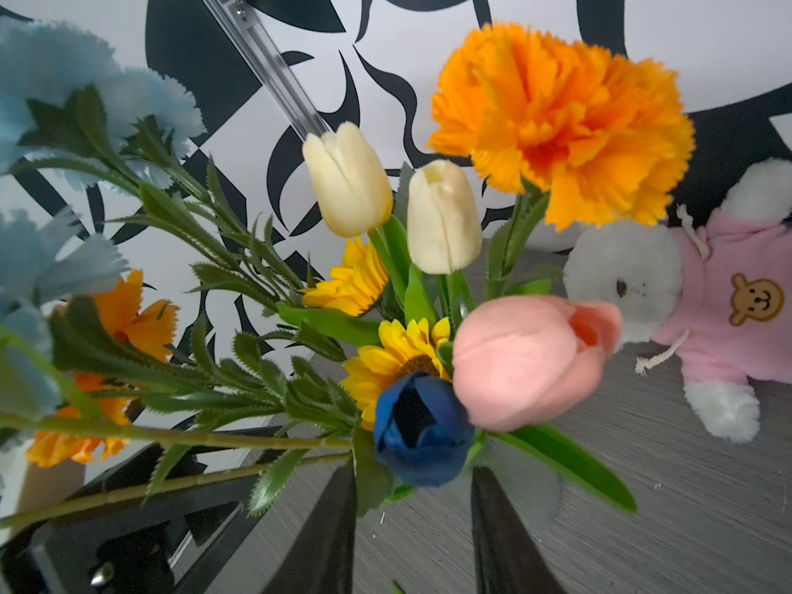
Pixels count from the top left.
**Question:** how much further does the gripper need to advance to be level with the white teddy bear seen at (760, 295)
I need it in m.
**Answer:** 0.184 m.

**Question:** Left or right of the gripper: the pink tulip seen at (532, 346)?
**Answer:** Right.

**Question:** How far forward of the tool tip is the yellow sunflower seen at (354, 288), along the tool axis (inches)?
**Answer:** 3.9 in.

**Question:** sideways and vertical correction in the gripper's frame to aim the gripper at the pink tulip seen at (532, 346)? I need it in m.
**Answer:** 0.024 m to the right / 0.038 m up.

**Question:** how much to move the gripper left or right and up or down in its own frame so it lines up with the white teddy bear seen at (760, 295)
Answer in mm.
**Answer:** 261 mm to the right / 45 mm down.

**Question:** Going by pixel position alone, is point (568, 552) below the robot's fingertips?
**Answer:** Yes.

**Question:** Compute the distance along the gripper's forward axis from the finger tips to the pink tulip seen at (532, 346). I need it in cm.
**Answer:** 0.5 cm.

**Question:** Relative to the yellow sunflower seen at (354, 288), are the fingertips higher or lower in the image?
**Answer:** Lower.

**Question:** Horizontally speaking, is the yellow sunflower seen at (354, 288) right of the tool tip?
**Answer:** No.

